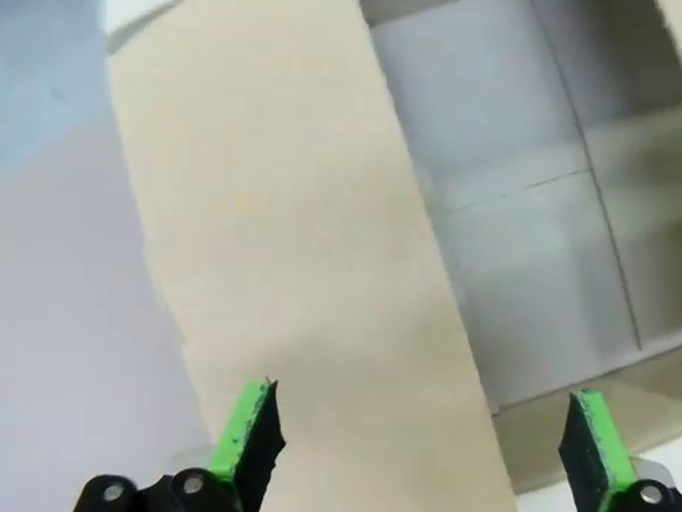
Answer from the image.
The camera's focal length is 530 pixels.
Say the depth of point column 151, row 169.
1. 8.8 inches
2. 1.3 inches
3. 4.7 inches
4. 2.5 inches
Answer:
1.
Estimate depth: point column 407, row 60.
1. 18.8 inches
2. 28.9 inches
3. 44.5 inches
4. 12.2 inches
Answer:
4.
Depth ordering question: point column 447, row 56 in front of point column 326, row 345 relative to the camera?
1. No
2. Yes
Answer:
1.
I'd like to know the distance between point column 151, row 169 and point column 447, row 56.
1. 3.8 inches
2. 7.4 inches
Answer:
2.
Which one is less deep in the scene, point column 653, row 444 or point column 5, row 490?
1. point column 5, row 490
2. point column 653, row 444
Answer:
2.
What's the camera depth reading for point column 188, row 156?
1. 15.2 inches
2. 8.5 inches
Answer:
2.
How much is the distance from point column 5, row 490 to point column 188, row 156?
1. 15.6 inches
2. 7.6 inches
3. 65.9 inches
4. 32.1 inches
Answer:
1.
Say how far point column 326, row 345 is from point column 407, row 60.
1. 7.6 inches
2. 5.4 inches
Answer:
1.
